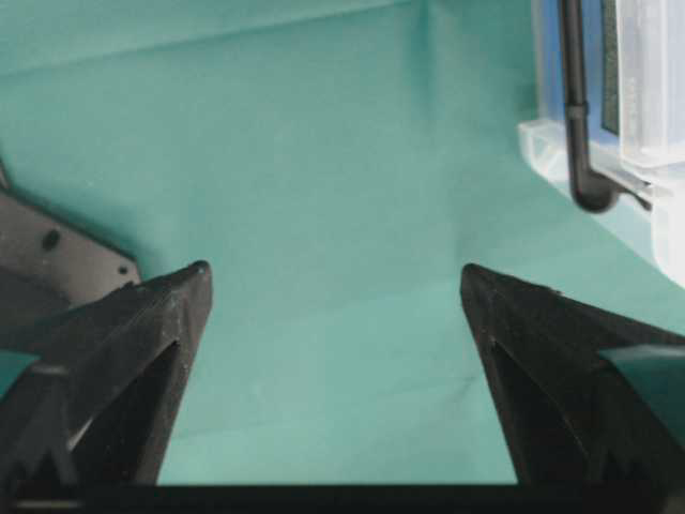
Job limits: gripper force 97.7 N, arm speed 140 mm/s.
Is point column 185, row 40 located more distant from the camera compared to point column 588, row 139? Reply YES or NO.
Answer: YES
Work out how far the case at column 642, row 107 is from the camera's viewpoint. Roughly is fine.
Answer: It's roughly 0.24m from the lens.
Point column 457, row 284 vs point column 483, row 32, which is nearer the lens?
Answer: That's point column 483, row 32.
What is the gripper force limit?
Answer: 97.7 N
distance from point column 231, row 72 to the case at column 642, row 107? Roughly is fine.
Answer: They're about 0.21m apart.
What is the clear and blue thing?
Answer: It looks like a plastic case or container with a black rod along it.
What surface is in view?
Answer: It is a plain green surface with creases, like a cloth.
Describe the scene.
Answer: A gripper's two dark fingers reach in from the lower left and lower right over a green, slightly creased surface. A clear and blue plastic item with a black rod along it is at the upper right. A dark grey part with small round holes or screws shows at the left edge.
